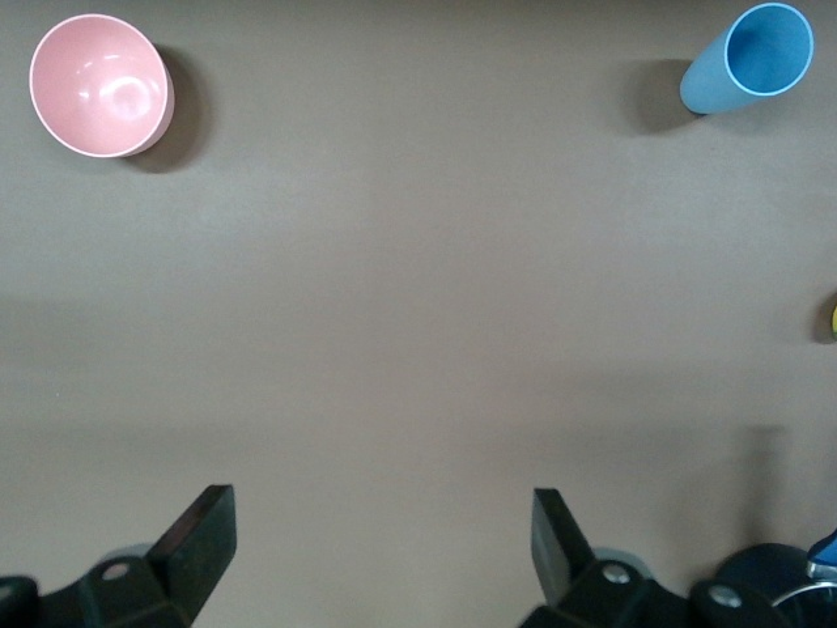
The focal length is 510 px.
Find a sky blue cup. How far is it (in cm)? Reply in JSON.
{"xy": [760, 58], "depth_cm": 49.9}
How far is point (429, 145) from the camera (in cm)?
55.4
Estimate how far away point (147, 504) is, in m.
0.608
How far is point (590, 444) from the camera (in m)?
0.597
